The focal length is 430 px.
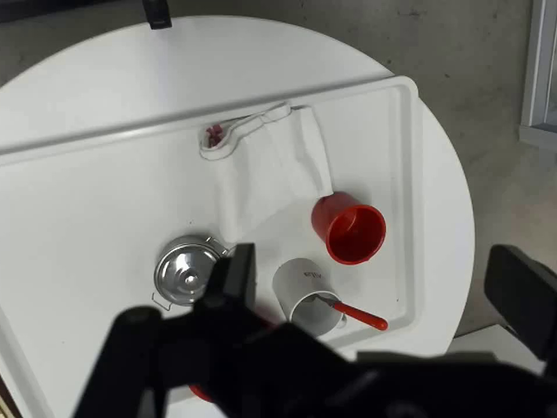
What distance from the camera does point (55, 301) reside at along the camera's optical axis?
59.8 centimetres

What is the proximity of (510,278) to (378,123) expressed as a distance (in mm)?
509

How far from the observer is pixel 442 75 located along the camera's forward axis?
1525mm

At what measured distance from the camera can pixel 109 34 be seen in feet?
1.658

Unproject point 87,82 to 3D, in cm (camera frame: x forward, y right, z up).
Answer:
(51.6, -22.8, 15.1)

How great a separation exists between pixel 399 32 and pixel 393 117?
3.127 ft

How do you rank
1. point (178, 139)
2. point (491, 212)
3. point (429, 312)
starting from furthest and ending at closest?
1. point (491, 212)
2. point (429, 312)
3. point (178, 139)

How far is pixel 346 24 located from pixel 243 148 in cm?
101.3

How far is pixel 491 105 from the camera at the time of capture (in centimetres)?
162.3

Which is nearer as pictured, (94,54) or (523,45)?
(94,54)

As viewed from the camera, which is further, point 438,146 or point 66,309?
point 438,146

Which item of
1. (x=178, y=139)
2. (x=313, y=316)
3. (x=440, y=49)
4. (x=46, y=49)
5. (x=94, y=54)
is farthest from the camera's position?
(x=440, y=49)

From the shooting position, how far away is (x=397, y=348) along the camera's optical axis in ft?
2.646

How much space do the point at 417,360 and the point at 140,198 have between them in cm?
53.0

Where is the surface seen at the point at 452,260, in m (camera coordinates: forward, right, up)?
(0.765, 0.316, -0.094)

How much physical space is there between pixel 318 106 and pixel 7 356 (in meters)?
0.550

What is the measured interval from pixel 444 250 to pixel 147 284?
504 millimetres

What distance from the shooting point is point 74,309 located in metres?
0.609

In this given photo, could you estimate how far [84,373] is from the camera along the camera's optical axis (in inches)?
25.58

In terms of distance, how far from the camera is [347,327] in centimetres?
75.5

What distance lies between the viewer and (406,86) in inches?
23.87

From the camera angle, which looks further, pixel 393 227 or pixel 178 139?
pixel 393 227

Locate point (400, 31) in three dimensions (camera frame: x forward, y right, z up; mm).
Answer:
(1429, 413, 599)
